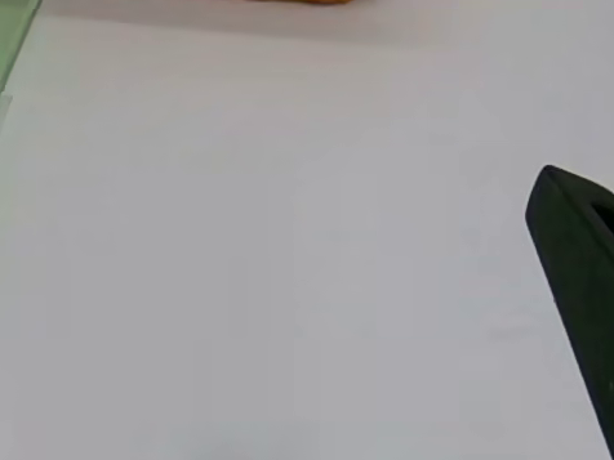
- what depth is point (350, 285) at
Tell me briefly.
- Close to 302 mm.
- Order point (105, 12) and point (423, 182) by distance to the camera: which is closest? Tell me briefly.
- Point (423, 182), I think.
- Estimate how far point (423, 182) lies from point (357, 425) in the physical scene. Tell me briefly.
- About 133 mm apart.
- In this photo, does point (228, 311) lie less than 600 mm from the point the shot was taken from? True or false?
- True.
- What distance separates point (363, 97) from the camera? Tell me briefly.
- Point (363, 97) sits about 404 mm away.
- Depth to point (357, 425), please. Tell me briefly.
- 255 mm.
- What's the distance from my viewpoint to point (120, 135)? Tell me briefly.
- It's about 351 mm away.
